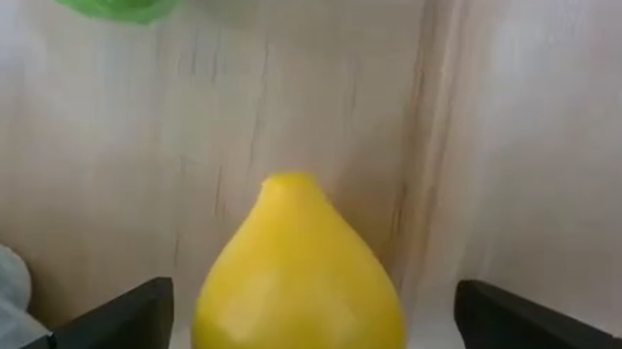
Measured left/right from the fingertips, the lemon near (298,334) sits 0.006 m left.
